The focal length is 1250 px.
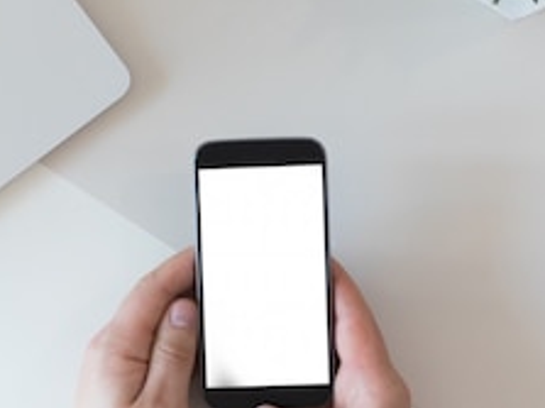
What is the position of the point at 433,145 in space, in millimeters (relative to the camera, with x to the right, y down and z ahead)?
(104, -38, 817)

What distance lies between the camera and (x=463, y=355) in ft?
2.64

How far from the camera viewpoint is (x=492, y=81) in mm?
821

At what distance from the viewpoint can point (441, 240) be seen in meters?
0.81

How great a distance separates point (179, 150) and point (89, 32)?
0.30 ft

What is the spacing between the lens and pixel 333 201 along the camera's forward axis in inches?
31.9

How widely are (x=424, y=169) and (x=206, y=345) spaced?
0.60 feet

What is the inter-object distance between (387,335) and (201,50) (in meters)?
0.22

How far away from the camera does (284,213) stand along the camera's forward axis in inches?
30.1

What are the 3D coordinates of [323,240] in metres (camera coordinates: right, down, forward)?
(0.03, 0.02, 0.76)

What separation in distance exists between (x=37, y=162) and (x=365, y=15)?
0.76 feet

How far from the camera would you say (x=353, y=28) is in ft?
2.69

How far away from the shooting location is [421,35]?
0.82 m

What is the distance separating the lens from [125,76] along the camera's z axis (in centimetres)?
79

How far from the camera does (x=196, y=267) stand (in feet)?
2.54

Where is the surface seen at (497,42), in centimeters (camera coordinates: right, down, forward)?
(14, -10, 82)

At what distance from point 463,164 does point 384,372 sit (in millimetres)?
149

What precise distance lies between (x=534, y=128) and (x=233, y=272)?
22 centimetres
